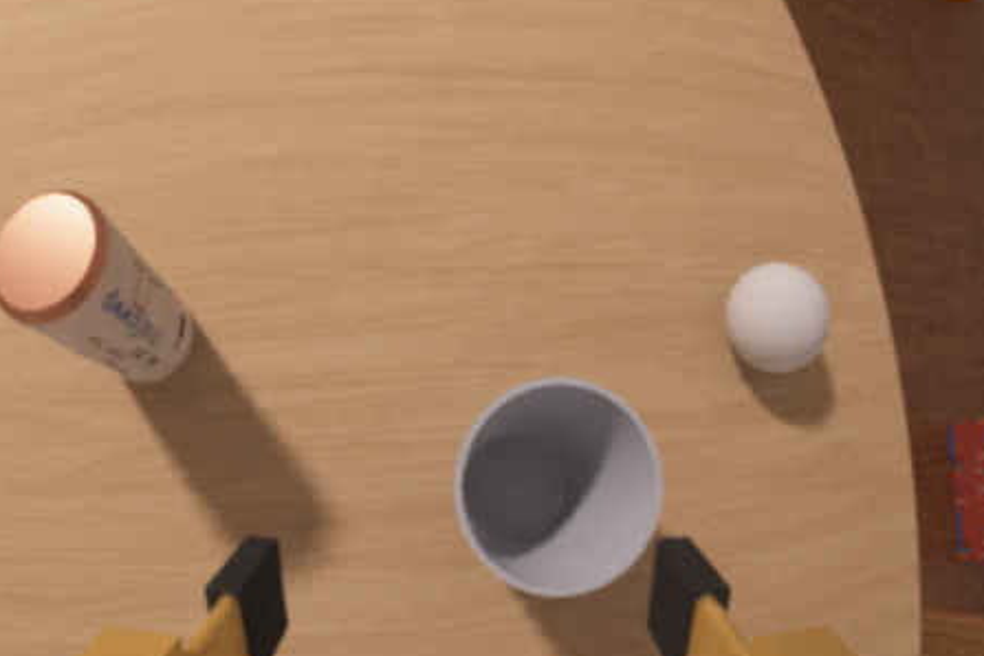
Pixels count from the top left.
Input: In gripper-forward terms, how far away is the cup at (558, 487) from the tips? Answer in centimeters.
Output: 19.0 cm
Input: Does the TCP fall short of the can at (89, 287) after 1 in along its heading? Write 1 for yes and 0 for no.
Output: 1
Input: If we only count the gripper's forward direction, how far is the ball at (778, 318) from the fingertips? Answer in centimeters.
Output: 18.7 cm
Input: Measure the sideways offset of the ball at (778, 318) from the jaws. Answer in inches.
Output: 6.8 in right
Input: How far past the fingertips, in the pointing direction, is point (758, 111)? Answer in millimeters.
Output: 313 mm
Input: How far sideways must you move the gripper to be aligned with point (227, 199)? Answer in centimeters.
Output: 14.0 cm left
